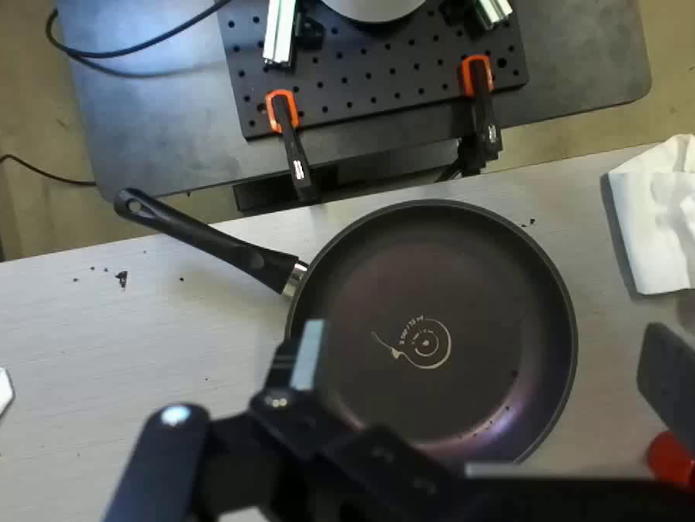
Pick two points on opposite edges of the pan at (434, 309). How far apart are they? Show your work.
True span ≈ 51.6 cm
Opposite edges: (121, 191), (572, 381)
Span in pixels = √((572 - 121)² + (381 - 191)²) = 489 px
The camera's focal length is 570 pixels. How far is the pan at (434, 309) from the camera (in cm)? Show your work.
Distance = focal length × true span / span in pixels = 570 × 51.6 / 489 = 60.1 cm
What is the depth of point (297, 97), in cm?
59.6
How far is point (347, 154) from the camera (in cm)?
61.4
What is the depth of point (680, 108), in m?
1.65
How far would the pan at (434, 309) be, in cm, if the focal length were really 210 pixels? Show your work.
Distance = focal length × true span / span in pixels = 210 × 51.6 / 489 = 22.2 cm
